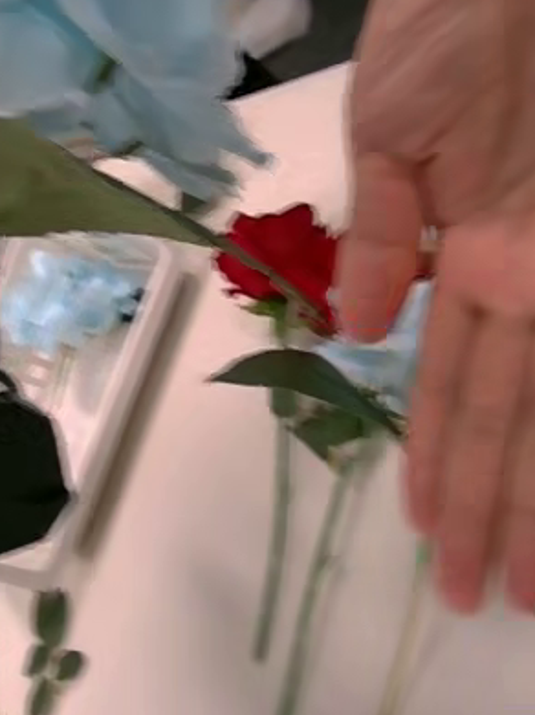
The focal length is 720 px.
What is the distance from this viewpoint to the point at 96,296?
73.1 centimetres

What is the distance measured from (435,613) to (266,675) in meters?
0.133

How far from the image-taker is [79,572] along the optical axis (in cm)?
68.1

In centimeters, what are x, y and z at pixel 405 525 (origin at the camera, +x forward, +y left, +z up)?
(39.9, -7.6, -9.3)

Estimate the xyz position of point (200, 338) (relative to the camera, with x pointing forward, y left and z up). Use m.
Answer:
(0.655, 0.061, 0.017)

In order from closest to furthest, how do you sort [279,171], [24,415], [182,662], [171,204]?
[24,415] → [182,662] → [279,171] → [171,204]

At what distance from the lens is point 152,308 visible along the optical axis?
0.673 m

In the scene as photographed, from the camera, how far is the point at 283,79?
2.314 meters

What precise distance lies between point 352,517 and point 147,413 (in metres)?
0.306

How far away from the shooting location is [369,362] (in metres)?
0.366

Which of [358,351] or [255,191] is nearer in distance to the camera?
[358,351]

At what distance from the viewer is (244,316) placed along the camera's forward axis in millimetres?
609

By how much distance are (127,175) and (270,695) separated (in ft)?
2.349

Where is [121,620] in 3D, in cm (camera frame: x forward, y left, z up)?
(59.3, 12.3, -22.2)

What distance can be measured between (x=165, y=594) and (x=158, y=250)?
12.59 inches

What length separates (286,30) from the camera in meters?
2.326

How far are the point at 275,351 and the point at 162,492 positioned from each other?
289 mm

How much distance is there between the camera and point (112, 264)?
797 millimetres

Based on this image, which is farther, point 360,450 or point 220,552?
point 220,552

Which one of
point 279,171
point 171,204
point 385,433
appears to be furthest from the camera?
point 171,204

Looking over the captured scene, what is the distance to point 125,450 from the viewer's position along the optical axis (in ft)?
2.276

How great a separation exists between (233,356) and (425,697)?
1.047 ft

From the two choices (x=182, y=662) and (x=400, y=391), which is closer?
(x=400, y=391)
